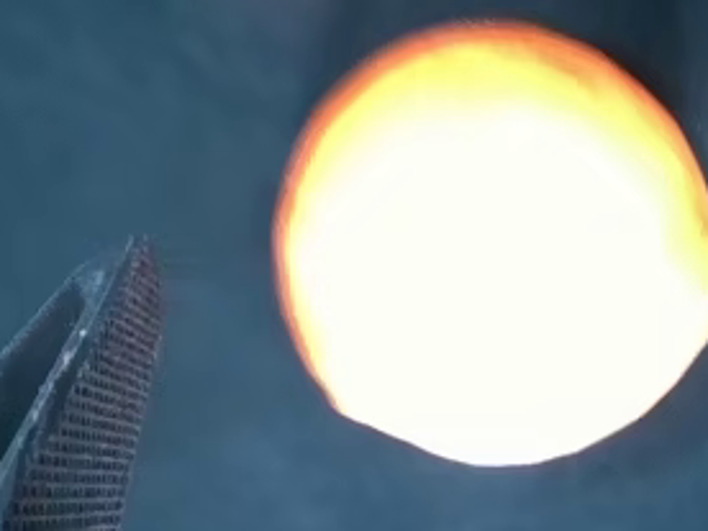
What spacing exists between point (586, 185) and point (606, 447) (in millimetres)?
108

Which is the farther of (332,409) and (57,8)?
(332,409)

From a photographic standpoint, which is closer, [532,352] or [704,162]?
[532,352]

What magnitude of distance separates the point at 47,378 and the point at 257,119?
7.7cm

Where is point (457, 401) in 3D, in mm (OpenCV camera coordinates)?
(16, 21, 130)

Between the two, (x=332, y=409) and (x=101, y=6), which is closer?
(x=101, y=6)

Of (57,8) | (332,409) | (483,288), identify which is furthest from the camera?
(332,409)

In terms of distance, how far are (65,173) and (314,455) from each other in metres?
0.086

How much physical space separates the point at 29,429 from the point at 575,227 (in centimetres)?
7.5

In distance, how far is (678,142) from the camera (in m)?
0.127

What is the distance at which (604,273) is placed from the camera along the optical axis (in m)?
0.119

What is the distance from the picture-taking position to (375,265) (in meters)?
0.123

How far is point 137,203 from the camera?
0.534 feet

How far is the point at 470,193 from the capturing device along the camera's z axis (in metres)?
0.116

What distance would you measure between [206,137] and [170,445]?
7.8cm

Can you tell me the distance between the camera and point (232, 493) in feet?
0.664

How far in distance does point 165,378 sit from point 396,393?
2.92 inches

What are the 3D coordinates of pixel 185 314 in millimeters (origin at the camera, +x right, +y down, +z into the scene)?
(-35, 10, 176)

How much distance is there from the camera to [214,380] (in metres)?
0.186

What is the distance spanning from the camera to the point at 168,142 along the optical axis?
15.6 cm

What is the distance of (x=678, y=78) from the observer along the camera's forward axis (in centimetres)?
15.4

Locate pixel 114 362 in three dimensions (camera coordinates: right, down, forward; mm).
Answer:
(-29, 12, 101)

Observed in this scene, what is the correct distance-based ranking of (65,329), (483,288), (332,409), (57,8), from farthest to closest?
(332,409)
(57,8)
(483,288)
(65,329)
